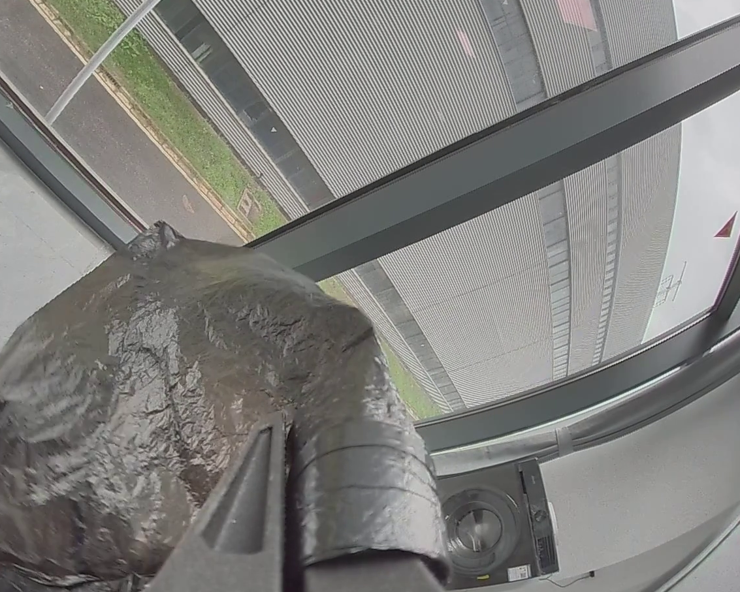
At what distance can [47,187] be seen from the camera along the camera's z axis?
541mm

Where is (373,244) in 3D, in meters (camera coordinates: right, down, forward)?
(0.008, -0.103, 0.690)

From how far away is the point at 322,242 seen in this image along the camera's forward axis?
0.714 m

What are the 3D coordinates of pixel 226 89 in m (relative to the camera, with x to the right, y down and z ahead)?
(-0.280, -0.425, 0.570)

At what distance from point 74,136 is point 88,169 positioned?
0.094 meters

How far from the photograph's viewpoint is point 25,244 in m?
0.478

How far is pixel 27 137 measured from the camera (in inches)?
18.09

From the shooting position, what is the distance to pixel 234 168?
2.401ft

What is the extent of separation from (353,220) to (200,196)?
40.8 cm

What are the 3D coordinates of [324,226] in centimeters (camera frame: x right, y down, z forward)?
(-9.9, -15.2, 73.6)

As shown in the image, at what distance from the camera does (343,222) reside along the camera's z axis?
28.22 inches

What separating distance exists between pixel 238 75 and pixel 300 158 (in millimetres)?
236

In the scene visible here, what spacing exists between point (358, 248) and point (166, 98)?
1.774ft

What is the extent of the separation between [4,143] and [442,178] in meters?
1.001

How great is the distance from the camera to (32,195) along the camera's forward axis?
50.2cm

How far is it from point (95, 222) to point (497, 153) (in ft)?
3.100

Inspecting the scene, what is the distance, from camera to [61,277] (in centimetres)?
55.3

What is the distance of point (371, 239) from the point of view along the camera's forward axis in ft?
2.233
